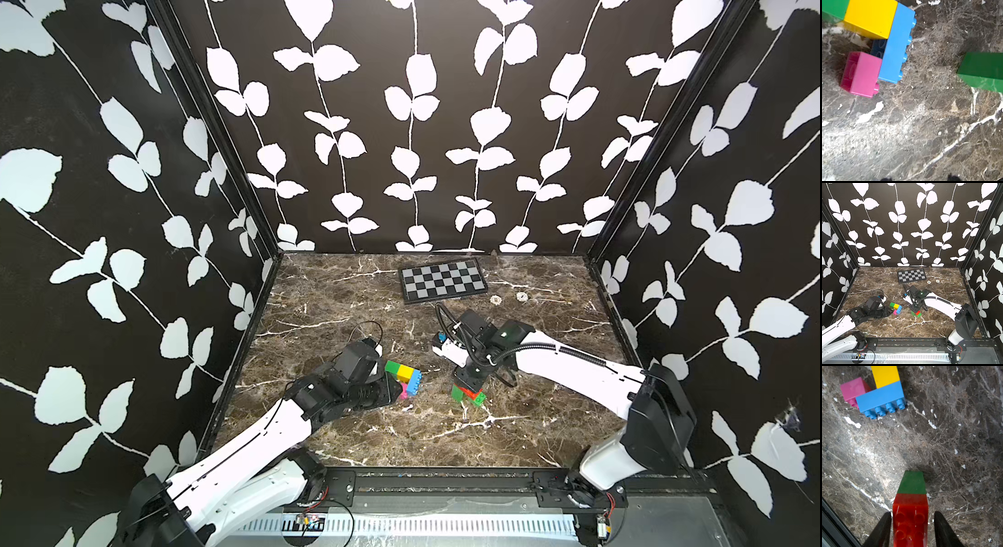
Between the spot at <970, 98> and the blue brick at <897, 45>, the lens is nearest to the blue brick at <897, 45>.
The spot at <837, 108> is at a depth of 0.191 m.
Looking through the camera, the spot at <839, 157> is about 0.198 m away.
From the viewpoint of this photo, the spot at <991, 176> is 0.333 m away.
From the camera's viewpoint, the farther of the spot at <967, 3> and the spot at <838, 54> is the spot at <967, 3>.
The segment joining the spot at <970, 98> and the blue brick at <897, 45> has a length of 0.148 m.
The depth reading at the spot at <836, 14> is 0.148 m.
